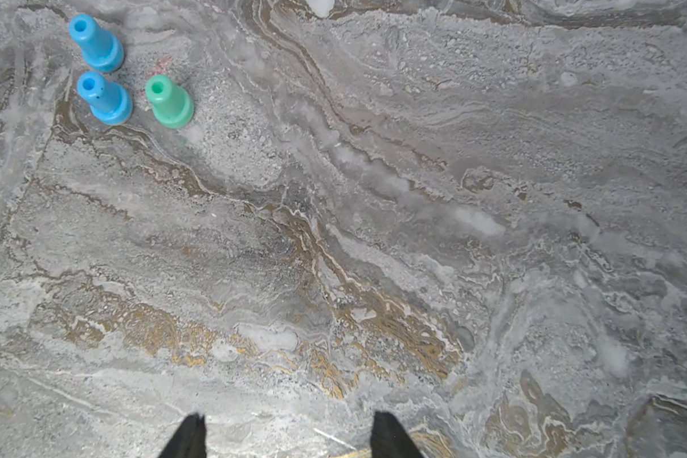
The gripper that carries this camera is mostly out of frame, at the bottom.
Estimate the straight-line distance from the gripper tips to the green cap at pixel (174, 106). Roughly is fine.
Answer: Around 202 mm to the green cap at pixel (174, 106).
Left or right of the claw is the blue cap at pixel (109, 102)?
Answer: I'm going with left.
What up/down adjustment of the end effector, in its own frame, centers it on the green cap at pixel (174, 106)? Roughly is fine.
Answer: The up/down offset of the green cap at pixel (174, 106) from the tool axis, in the tool frame, is 39 mm up.
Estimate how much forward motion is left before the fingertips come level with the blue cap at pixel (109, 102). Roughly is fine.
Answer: Looks like 187 mm.
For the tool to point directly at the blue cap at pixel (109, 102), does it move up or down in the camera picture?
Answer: Up, as the camera sees it.
